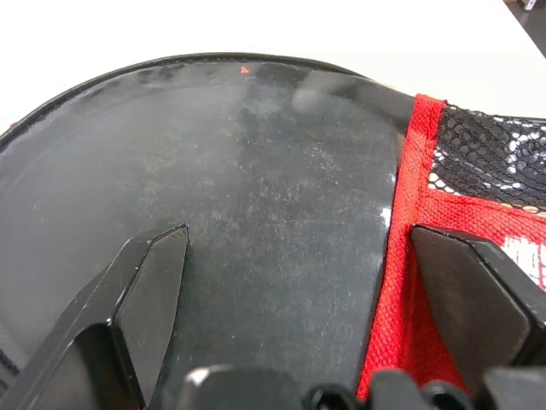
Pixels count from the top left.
The surface at (x=480, y=336) has a depth from the camera of 2.8 in.
The camera sees the surface at (x=507, y=294) at a depth of 2.5 in.
The surface at (x=241, y=253) is at a depth of 4.4 in.
Of the surface at (x=129, y=296) and the surface at (x=338, y=273), the camera is farther from the surface at (x=338, y=273).
Measured from the camera, the surface at (x=239, y=156) is 5.4 in away.
